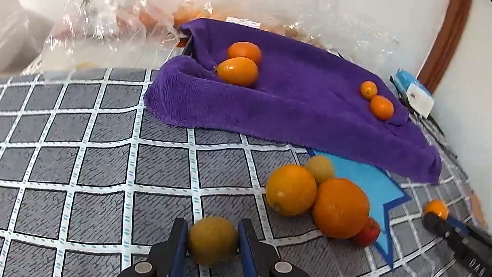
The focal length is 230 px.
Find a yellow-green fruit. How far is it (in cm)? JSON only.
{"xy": [212, 239], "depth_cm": 10.3}
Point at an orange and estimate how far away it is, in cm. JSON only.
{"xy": [292, 188], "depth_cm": 12.7}
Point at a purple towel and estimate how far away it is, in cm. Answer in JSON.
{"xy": [306, 117], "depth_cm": 16.5}
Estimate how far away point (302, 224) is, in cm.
13.8
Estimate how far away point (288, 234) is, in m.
0.134
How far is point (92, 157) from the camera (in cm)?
14.3
